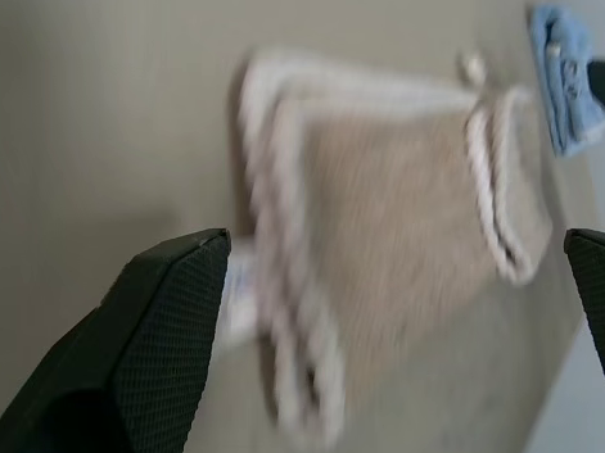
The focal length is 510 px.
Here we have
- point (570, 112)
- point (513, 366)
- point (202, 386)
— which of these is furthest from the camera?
point (570, 112)

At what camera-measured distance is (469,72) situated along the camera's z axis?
1.097 ft

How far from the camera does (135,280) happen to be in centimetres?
7.5

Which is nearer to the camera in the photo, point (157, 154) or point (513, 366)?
point (157, 154)

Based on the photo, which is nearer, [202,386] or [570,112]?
[202,386]

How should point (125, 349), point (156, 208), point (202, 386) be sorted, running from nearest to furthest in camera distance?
point (125, 349) < point (202, 386) < point (156, 208)

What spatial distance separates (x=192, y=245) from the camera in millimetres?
88

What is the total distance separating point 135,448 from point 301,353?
0.10 m

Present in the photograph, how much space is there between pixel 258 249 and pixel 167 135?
0.04 meters

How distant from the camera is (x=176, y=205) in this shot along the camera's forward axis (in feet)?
0.46

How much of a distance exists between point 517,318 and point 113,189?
0.999 ft

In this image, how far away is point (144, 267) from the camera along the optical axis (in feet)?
0.26

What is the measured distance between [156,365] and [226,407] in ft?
0.26

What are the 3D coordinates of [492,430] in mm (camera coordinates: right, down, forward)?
(111, 120, 288)

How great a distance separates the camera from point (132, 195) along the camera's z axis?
0.430ft

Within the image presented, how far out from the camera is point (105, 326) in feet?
0.22

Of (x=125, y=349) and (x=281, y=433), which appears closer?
(x=125, y=349)

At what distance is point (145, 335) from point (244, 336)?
0.276 feet

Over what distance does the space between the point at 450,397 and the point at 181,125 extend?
7.48 inches

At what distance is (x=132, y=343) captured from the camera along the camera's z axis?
2.56 inches

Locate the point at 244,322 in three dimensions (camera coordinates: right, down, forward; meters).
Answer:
(-0.017, 0.028, 0.150)

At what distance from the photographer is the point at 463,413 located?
259 mm

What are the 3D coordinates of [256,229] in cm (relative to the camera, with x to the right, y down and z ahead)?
(-1.4, 0.1, 15.9)
